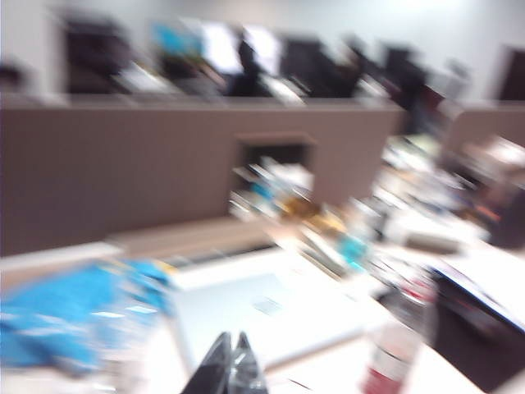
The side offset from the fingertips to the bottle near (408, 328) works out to 17.3 cm right.
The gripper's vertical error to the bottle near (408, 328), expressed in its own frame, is 27.3 cm down.
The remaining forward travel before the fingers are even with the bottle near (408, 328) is 25.2 cm.
